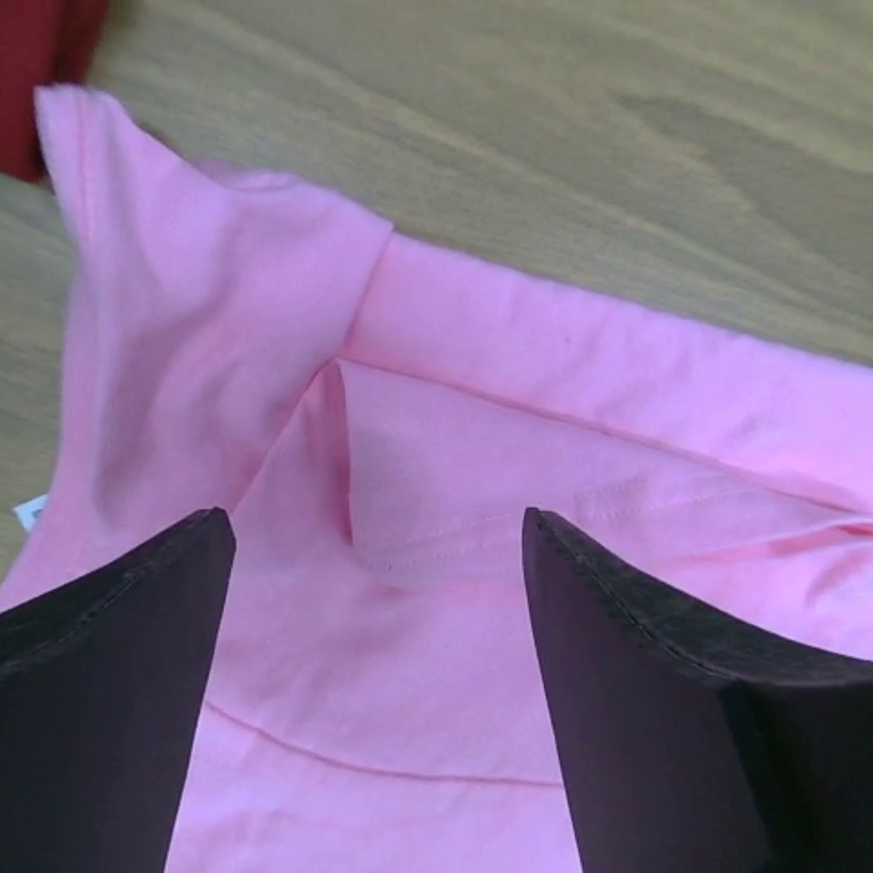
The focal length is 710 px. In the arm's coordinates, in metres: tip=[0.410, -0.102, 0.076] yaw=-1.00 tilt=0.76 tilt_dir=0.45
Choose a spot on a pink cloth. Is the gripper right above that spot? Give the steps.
Pink cloth: at (282, 362)
Spot straight below the gripper: (359, 472)
Offset right in the picture ≈ -0.021 m
Offset up in the picture ≈ 0.032 m
Picture right, in the arm's axes = (cos(yaw), sin(yaw)) = (cos(-1.00), sin(-1.00)) = (0.540, -0.841)
Picture up, in the arm's axes = (-sin(yaw), cos(yaw)) = (0.841, 0.540)
Move = offset right × picture right + offset up × picture up = -0.021 × (0.540, -0.841) + 0.032 × (0.841, 0.540) = (0.016, 0.035) m
New position = tip + move = (0.410, -0.102) + (0.016, 0.035) = (0.426, -0.067) m
Length of the move = √(0.016² + 0.035²) = 0.038 m
Lined up (within 0.02 m)? 0.038 ≥ 0.02, so no
